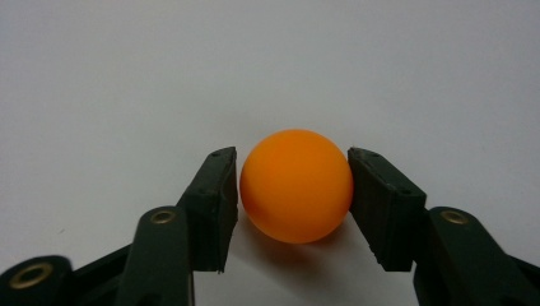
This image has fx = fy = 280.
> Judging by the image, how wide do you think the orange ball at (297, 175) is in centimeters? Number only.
3.5
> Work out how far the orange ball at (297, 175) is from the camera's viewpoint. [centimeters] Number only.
8.1
